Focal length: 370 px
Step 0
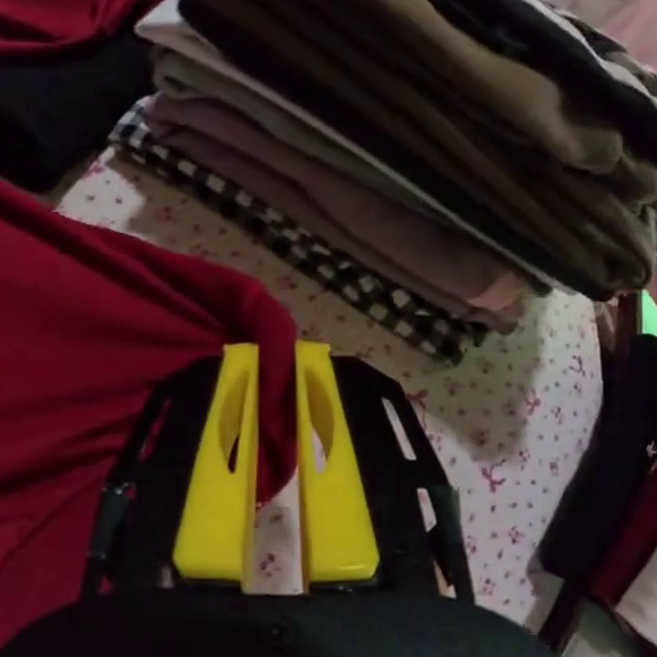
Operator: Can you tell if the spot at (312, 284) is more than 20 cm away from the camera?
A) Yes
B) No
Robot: A)
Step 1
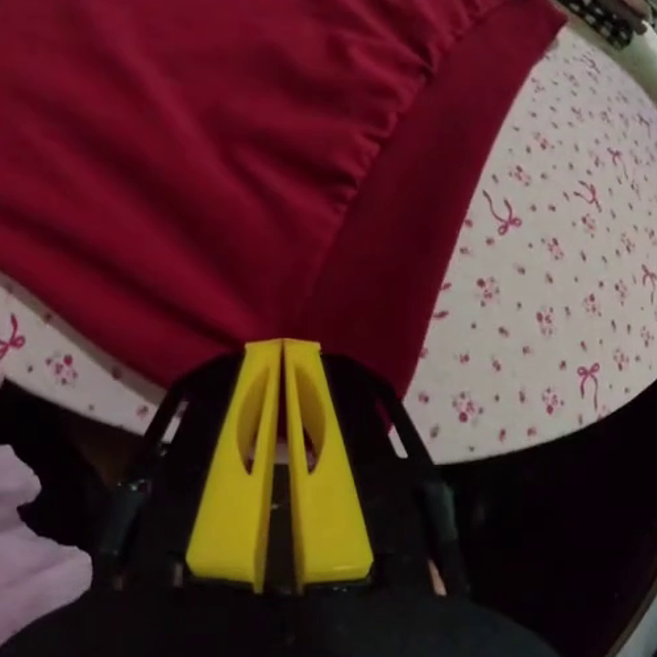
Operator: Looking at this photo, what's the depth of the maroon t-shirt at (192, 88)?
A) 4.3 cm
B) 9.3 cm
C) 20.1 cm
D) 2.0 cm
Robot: C)
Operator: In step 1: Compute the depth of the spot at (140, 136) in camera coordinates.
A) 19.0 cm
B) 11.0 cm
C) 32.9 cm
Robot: A)
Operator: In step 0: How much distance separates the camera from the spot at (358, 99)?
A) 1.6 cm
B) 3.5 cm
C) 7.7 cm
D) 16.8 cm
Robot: D)
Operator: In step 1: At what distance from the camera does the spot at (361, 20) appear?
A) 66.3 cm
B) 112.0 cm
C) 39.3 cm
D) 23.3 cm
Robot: D)
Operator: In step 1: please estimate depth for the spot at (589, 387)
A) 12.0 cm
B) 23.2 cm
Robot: B)
